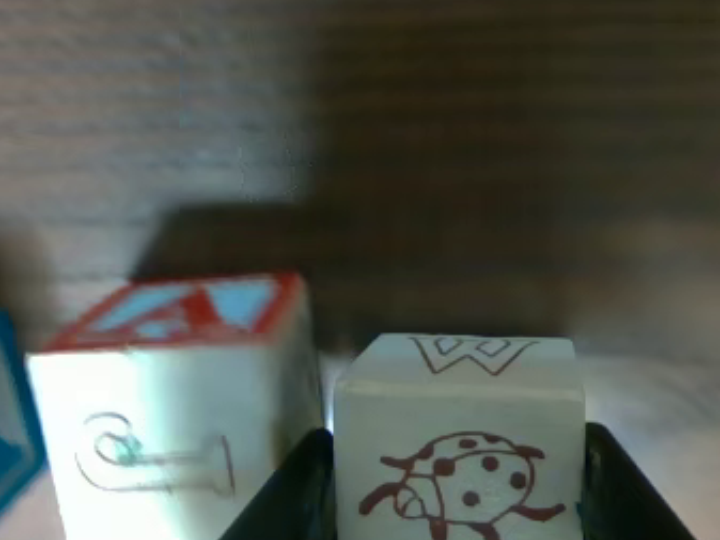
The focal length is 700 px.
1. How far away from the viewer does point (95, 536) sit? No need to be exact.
97 mm
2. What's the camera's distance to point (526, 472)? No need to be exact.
85 mm
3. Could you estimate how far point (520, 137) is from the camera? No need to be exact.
104 mm
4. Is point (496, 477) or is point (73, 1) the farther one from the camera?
point (73, 1)
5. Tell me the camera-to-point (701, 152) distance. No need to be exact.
102 mm
